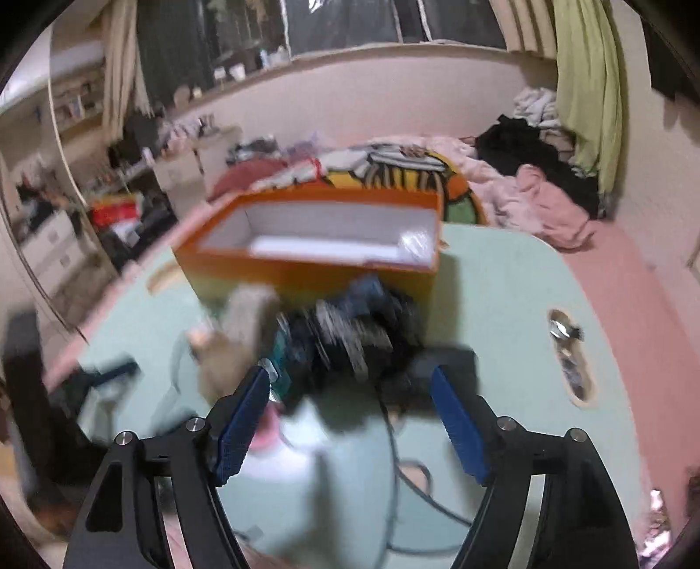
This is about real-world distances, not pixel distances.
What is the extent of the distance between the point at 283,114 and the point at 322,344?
157.5 cm

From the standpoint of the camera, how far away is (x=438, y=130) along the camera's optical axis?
3.915 feet

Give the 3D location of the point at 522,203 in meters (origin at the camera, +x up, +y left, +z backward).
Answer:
(0.195, -0.401, -0.519)

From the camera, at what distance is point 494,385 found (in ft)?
0.536

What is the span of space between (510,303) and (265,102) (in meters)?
1.625

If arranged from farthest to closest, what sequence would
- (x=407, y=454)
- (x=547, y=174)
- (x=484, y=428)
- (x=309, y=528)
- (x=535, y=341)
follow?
1. (x=547, y=174)
2. (x=535, y=341)
3. (x=407, y=454)
4. (x=309, y=528)
5. (x=484, y=428)

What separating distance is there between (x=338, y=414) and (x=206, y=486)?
12.7 centimetres

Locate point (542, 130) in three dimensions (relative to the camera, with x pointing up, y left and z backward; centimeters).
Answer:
(72.5, -88.2, -85.7)

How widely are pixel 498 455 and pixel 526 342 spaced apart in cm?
16.9

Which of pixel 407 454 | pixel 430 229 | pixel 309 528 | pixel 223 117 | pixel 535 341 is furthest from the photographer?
pixel 223 117

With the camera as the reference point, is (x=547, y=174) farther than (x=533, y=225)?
Yes

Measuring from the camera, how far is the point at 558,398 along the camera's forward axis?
143 millimetres

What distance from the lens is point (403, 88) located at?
1.096 m

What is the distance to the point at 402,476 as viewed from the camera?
0.413ft

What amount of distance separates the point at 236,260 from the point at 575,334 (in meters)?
0.295

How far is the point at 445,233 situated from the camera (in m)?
0.317

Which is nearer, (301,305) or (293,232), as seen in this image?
(301,305)

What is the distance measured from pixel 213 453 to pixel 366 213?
0.264m

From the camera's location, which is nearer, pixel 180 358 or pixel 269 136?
pixel 180 358

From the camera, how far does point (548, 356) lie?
0.564 ft

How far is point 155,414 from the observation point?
16.2 centimetres

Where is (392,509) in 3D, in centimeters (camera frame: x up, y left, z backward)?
(-12.5, -2.4, -11.0)

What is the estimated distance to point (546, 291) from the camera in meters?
0.225
